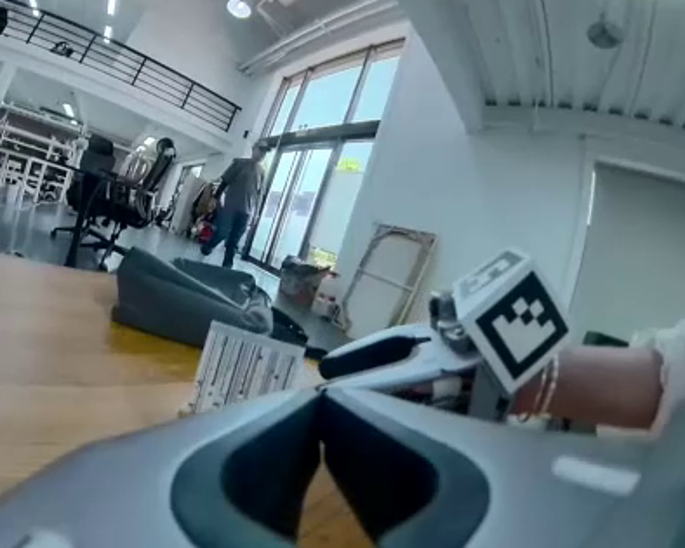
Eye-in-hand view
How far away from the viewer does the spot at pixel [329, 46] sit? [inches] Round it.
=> Roughly 149 inches.
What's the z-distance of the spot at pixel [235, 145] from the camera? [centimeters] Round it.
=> Somewhere near 500 centimeters.
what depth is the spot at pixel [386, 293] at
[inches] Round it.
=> The spot at pixel [386, 293] sits about 100 inches away.
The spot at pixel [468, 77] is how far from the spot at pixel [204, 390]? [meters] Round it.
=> It comes to 2.59 meters.
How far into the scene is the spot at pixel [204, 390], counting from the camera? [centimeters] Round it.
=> It's 21 centimeters away.
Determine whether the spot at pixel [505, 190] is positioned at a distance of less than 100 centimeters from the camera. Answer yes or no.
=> no
